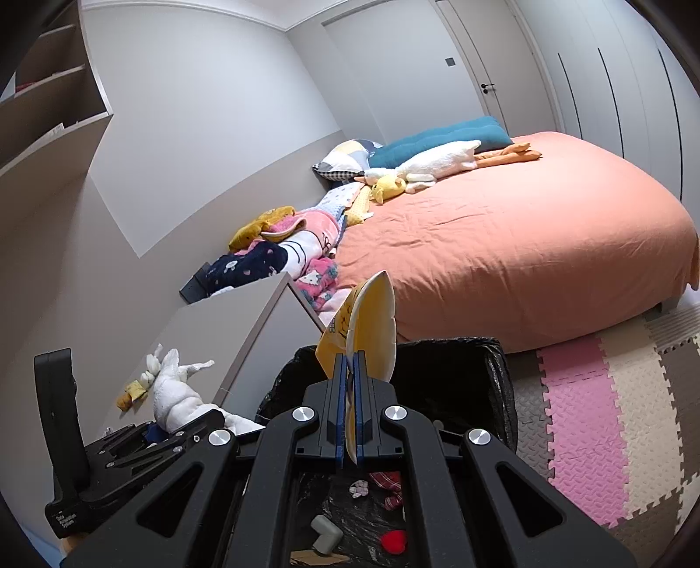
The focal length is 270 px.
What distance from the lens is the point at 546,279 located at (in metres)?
0.674

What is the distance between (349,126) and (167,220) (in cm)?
243.6

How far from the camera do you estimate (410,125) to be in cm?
238.8

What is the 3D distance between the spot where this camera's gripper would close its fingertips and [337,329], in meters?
0.025

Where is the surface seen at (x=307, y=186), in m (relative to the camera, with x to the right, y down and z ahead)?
(-0.286, -0.715, 1.675)

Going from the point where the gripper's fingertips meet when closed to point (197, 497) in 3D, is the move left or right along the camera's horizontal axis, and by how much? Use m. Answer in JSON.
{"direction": "left", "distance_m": 0.037}

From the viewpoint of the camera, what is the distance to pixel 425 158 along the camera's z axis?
1.406m

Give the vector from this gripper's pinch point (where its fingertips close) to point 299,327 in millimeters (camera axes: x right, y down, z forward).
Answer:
(-107, 35, 428)

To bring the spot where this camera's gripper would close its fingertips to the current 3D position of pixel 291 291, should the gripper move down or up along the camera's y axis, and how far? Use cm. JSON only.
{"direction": "up", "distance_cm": 4.1}

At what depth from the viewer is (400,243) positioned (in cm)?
103.4

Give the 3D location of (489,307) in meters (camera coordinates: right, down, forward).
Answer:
(0.446, 0.045, 0.782)

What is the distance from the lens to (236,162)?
3.654 ft

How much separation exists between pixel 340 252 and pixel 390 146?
4.033 ft

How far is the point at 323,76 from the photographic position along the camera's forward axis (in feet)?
7.219

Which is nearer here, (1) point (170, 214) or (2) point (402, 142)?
(1) point (170, 214)

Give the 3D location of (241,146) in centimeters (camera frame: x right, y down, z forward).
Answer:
(-56.2, -76.1, 115.4)

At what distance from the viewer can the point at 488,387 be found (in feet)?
0.904

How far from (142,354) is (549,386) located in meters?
1.348

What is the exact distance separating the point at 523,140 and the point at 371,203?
1275 millimetres

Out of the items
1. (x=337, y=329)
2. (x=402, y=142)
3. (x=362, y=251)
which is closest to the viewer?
(x=337, y=329)

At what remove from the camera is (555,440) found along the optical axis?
1.892 ft

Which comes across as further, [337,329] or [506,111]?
[506,111]

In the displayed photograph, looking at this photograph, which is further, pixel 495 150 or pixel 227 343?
pixel 495 150

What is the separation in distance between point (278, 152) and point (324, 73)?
169.2cm

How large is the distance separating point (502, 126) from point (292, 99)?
7.023 feet

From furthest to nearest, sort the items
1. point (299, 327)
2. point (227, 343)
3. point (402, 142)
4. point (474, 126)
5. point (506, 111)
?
point (506, 111), point (402, 142), point (474, 126), point (299, 327), point (227, 343)

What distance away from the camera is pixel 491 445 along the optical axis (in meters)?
0.060
